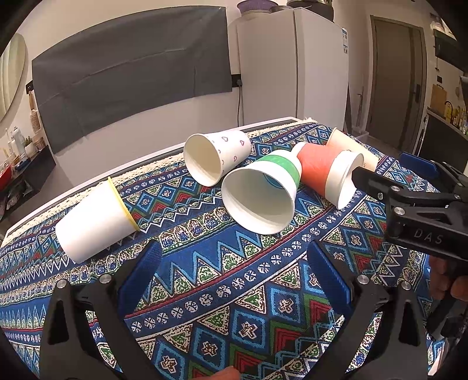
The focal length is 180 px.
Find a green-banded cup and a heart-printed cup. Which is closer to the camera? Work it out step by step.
Green-banded cup: at (262, 189), depth ≈ 20.3 cm
Heart-printed cup: at (217, 154), depth ≈ 23.5 cm
Comparison: 20.3 < 23.5
Closer to the camera: green-banded cup
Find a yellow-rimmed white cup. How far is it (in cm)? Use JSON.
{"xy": [93, 222], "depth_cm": 13.6}
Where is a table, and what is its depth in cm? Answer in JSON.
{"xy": [163, 152], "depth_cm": 36.9}
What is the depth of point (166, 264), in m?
0.161
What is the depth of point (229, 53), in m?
0.865
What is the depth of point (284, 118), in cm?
51.2
